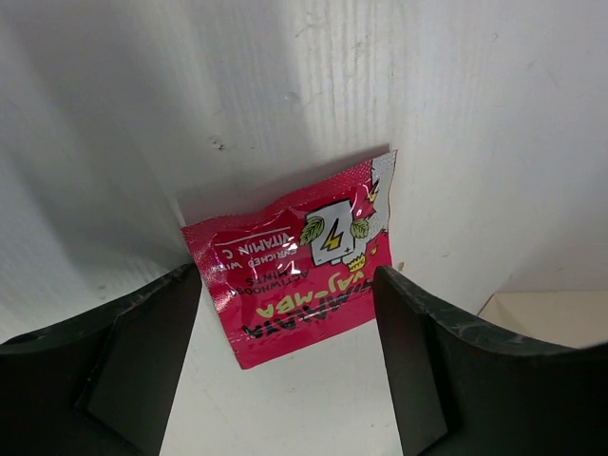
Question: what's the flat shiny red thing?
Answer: It's a small sealed sachet, labelled as mints.

Question: Which is the more faraway one, the surface at (x=34, y=100) or the sachet at (x=299, y=257)?
Answer: The sachet at (x=299, y=257).

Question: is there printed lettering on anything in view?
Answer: Yes, there is.

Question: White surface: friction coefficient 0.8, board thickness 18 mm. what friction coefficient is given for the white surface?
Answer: 0.8

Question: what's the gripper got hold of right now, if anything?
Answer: It isn't clearly holding anything; the fingers are open around the red sachet.

